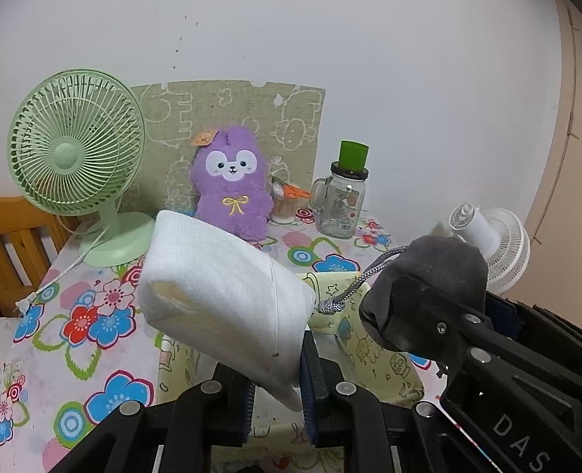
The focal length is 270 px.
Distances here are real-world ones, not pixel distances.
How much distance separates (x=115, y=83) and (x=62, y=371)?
1.172 ft

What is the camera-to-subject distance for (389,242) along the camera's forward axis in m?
0.540

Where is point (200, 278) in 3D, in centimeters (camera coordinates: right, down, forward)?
(-2.5, 1.1, 7.0)

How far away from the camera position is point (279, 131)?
0.521 metres

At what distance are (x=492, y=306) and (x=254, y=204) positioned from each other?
0.400 metres

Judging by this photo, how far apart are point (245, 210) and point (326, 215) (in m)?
0.157

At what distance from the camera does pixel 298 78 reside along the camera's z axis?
0.471 metres

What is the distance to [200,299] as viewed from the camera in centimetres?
6.6

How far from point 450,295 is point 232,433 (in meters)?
0.102

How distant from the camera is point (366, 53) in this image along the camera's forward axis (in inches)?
18.24

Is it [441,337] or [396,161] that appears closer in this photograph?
[441,337]

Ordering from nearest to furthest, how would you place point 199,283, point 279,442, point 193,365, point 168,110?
1. point 199,283
2. point 279,442
3. point 193,365
4. point 168,110

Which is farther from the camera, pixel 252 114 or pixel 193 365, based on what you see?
pixel 252 114

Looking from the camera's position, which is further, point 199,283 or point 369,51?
point 369,51

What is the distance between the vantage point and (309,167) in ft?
1.904

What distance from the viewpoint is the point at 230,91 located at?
17.80 inches

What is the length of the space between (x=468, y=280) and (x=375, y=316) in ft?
0.161

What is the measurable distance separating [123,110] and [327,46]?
1.339 ft

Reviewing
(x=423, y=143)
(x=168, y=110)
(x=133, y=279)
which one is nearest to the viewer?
(x=133, y=279)

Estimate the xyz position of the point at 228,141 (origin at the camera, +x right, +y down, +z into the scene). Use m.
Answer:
(-0.115, -0.181, 0.469)

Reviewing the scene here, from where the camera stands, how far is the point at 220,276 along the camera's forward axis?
0.081 m

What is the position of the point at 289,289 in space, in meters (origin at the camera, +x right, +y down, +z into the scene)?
(-0.001, 0.023, 0.116)

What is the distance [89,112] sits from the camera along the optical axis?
227 millimetres
